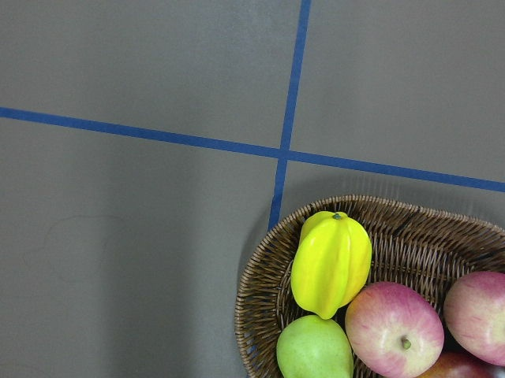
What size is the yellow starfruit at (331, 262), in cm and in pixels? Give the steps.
Actual size ≈ 10.0 cm
Endpoints: (318, 316), (344, 212)
Size in the image = √((344 − 318)² + (316 − 212)²) = 107 px
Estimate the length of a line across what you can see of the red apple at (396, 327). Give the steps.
Actual size ≈ 7.8 cm
Endpoints: (363, 361), (425, 299)
Size in the image = √((425 − 363)² + (361 − 299)²) = 88 px
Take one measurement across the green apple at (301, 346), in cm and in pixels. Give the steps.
Actual size ≈ 6.9 cm
Endpoints: (276, 346), (349, 346)
Size in the image = 349 − 276 = 73 px
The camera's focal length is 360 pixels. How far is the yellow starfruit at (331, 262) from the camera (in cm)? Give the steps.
Depth = focal length × actual size / size in the image = 360 × 10.0 / 107 = 33.6 cm
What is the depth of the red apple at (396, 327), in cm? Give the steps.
Depth = focal length × actual size / size in the image = 360 × 7.8 / 88 = 31.9 cm
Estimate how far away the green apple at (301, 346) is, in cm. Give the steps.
Depth = focal length × actual size / size in the image = 360 × 6.9 / 73 = 34.0 cm
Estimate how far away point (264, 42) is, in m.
0.380
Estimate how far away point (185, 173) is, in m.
0.379
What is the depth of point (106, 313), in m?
0.377
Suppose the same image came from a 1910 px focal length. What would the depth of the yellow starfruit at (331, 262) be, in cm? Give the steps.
Depth = focal length × actual size / size in the image = 1910 × 10.0 / 107 = 178.5 cm
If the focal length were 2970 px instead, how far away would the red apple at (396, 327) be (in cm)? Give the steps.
Depth = focal length × actual size / size in the image = 2970 × 7.8 / 88 = 263.2 cm
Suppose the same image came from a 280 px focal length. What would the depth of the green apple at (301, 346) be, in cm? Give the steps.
Depth = focal length × actual size / size in the image = 280 × 6.9 / 73 = 26.5 cm
